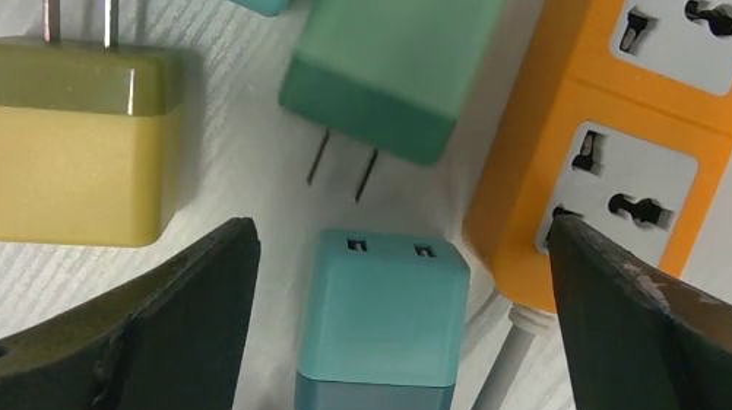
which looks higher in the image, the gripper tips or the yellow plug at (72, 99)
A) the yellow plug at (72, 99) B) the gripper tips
A

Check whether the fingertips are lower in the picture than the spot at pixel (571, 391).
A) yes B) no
B

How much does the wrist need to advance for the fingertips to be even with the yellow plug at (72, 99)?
0.5 inches

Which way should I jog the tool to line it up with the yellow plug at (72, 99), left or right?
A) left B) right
A

